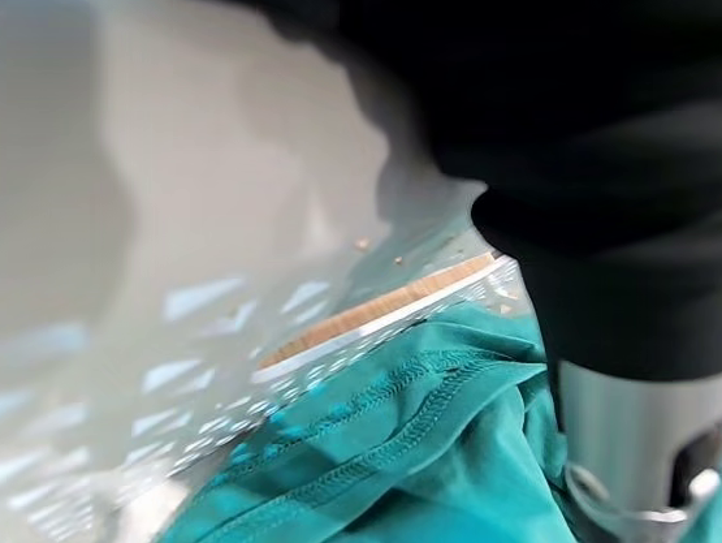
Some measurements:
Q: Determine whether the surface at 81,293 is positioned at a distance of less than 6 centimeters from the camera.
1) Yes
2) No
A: 1)
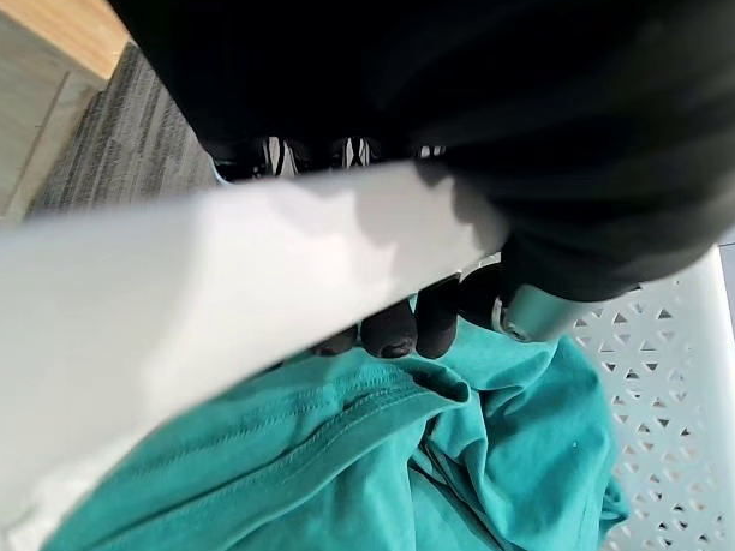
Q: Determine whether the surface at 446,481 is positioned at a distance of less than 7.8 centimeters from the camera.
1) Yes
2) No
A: 2)
